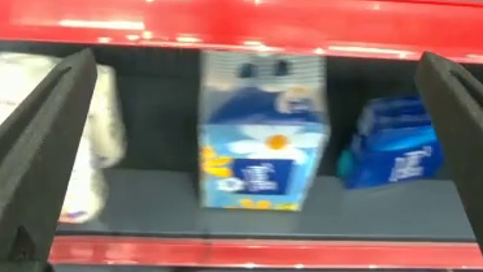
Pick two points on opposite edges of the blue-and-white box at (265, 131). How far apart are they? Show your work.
Real size ≈ 14.1 cm
Endpoints: (199, 129), (328, 133)
Size in the image = sqrt((328 - 199)^2 + (133 - 129)^2) = 129 px
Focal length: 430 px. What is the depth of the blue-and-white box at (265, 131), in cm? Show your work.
Depth = focal length * real size / size in the image = 430 * 14.1 / 129 = 47.0 cm
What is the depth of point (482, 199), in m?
0.097
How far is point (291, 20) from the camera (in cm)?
26.5
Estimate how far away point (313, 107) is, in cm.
47.5
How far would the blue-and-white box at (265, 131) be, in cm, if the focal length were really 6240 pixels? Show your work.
Depth = focal length * real size / size in the image = 6240 * 14.1 / 129 = 682.0 cm
